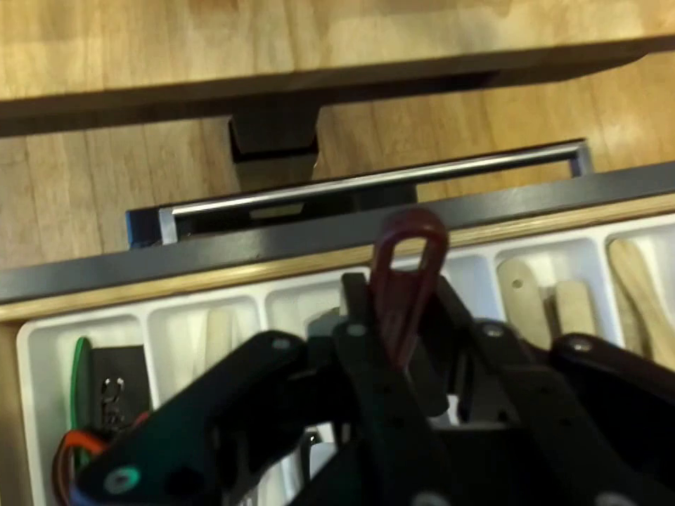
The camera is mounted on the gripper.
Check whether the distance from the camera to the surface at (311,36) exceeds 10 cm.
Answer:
yes
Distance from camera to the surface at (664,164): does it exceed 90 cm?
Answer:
no
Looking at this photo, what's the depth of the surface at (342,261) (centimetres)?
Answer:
37.7 cm
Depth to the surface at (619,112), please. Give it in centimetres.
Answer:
122.6 cm
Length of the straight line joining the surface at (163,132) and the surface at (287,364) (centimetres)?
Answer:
118.1 cm
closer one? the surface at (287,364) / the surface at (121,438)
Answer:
the surface at (121,438)
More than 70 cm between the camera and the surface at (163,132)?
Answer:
yes
